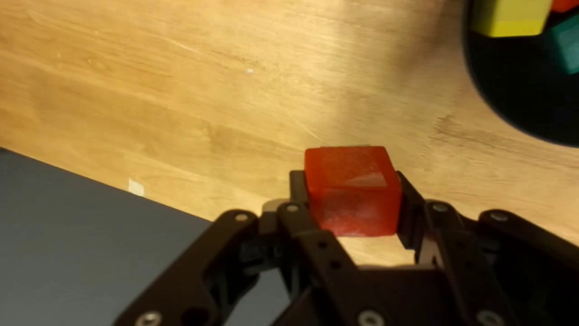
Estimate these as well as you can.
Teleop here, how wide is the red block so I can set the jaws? roughly 1.6 inches
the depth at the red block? roughly 5.4 inches
